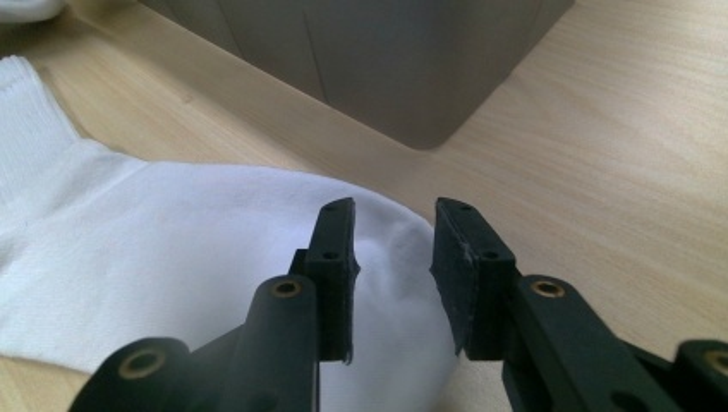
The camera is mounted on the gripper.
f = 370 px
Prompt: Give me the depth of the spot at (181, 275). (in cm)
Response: 13.3

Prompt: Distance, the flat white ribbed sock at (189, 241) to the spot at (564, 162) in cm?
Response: 14.9

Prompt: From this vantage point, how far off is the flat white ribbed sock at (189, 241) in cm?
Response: 14.1

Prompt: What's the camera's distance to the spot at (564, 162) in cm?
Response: 14.8

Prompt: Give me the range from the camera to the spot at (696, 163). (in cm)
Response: 14.3

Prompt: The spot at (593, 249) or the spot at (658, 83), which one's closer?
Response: spot at (593, 249)

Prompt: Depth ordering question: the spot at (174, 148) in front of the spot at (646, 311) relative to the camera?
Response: No

